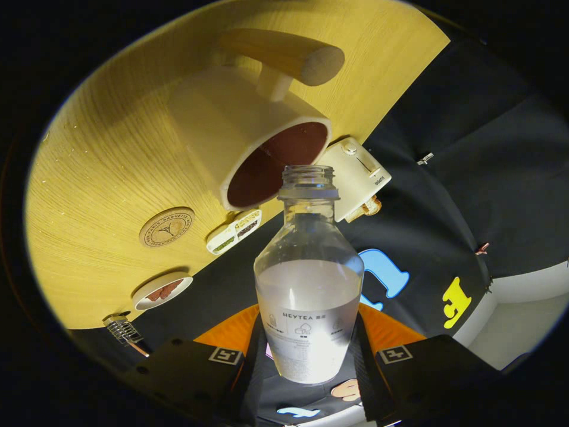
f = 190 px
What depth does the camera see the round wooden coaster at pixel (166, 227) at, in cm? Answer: About 23 centimeters from the camera.
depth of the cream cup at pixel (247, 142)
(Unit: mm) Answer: I'd estimate 71 millimeters.
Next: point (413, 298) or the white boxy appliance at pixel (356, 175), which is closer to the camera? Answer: The white boxy appliance at pixel (356, 175), by the look of it.
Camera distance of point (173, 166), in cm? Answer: 17 centimeters.
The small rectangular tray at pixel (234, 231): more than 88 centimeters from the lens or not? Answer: no
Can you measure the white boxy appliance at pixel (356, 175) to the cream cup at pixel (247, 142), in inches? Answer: Best guess: 14 inches.
